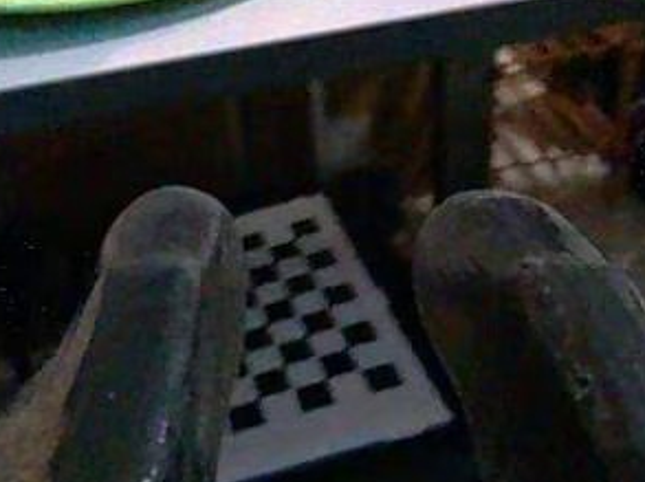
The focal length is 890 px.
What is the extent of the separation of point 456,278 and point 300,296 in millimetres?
776

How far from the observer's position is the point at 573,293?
0.075 meters

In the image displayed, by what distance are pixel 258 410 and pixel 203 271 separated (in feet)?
2.249

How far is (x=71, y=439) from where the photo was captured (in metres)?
0.062

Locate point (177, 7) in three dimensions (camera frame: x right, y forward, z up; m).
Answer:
(-0.056, 0.331, 0.089)

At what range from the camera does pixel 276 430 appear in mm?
735

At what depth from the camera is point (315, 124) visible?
1.240 m

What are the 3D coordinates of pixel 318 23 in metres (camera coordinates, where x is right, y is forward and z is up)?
(-0.002, 0.310, 0.077)

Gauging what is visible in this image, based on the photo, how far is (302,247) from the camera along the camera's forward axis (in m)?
0.924

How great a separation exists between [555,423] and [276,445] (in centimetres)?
67.2

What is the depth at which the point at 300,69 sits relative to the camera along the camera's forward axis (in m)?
0.304

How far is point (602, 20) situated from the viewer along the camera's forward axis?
0.321 metres

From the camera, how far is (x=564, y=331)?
7.2cm

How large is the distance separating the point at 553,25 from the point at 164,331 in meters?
0.277

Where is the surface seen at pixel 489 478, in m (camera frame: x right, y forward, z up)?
(0.016, 0.092, -0.023)

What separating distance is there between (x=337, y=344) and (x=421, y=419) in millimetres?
109

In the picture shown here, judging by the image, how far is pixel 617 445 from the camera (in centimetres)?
6.4

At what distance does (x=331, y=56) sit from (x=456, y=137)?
930mm
